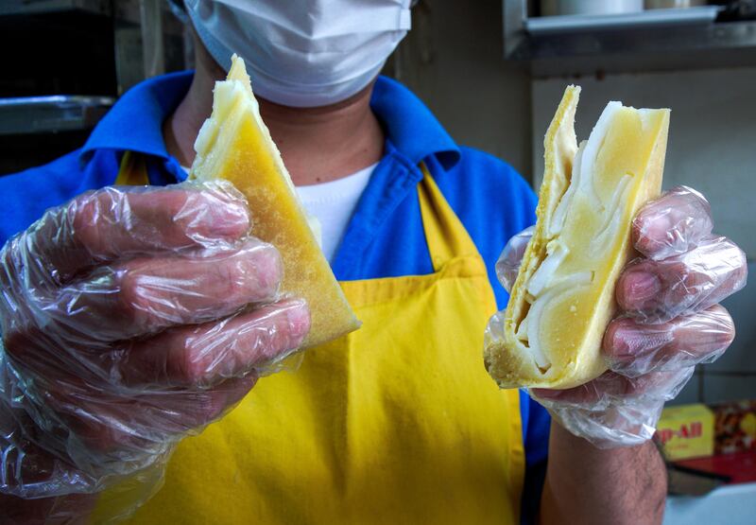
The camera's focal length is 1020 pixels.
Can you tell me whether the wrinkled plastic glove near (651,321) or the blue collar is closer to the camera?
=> The wrinkled plastic glove is nearer the lens.
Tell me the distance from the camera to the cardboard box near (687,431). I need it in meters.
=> It's roughly 0.784 m from the lens.
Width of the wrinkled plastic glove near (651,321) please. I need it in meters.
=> Around 0.114 m, I'd say.
